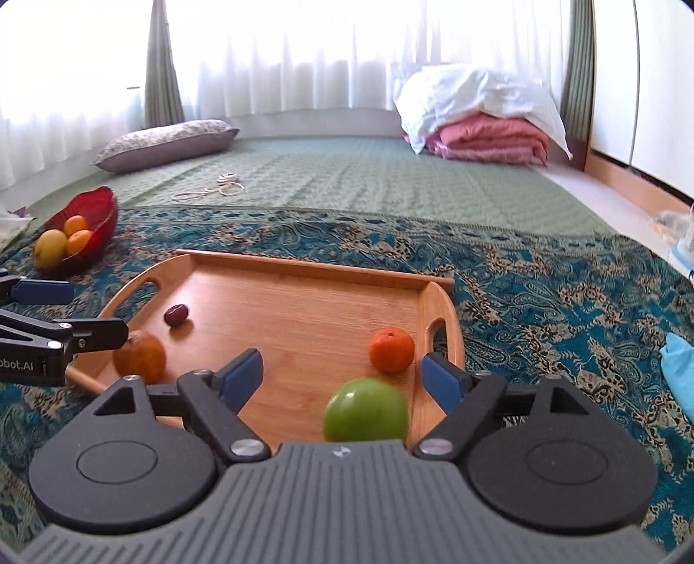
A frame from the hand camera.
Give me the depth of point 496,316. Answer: Point 496,316 has a depth from the camera of 13.4 inches.
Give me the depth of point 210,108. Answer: Point 210,108 has a depth from the camera of 59.7 inches.
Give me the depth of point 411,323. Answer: Point 411,323 has a depth from the camera of 13.0 inches.
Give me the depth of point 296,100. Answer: Point 296,100 has a depth from the camera of 57.7 inches.
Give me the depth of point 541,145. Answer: Point 541,145 has a depth from the camera of 41.5 inches.
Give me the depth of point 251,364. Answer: Point 251,364 has a depth from the camera of 4.7 inches.
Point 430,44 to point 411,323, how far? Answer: The direct distance between point 430,44 and point 411,323 works out to 59.5 inches.
